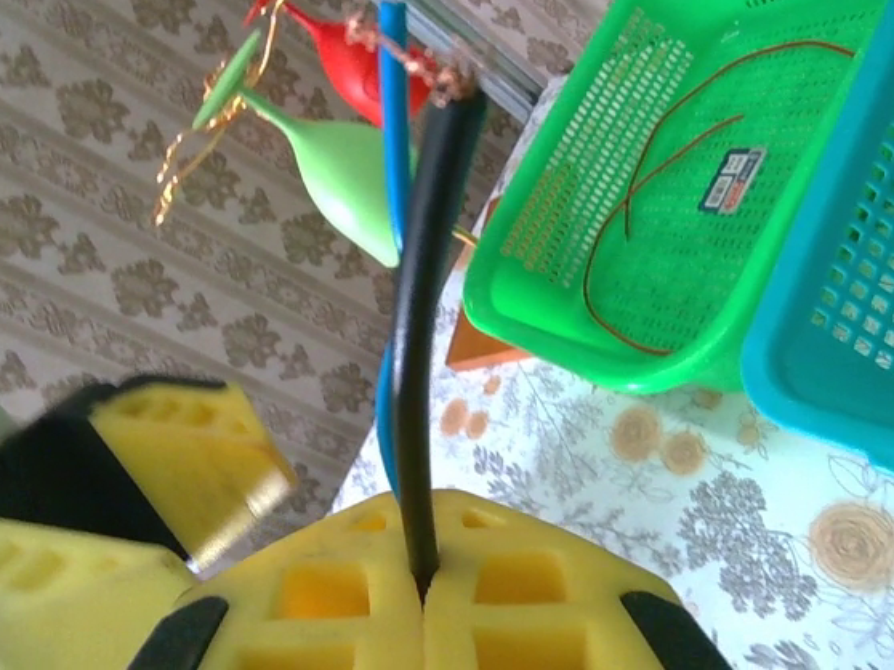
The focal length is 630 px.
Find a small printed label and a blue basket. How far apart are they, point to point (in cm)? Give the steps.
Small printed label: pixel (736, 173), depth ≈ 45.7 cm
Blue basket: pixel (832, 356), depth ≈ 26.8 cm
Difference across the image ≈ 12.6 cm
Depth difference = 45.7 - 26.8 = 18.9 cm
Total distance = sqrt(difference across the image^2 + depth difference^2) = sqrt(12.6^2 + 18.9^2) = 22.7 cm
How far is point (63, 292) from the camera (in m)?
0.66
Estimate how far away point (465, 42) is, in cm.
79.7
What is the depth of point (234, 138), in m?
0.72
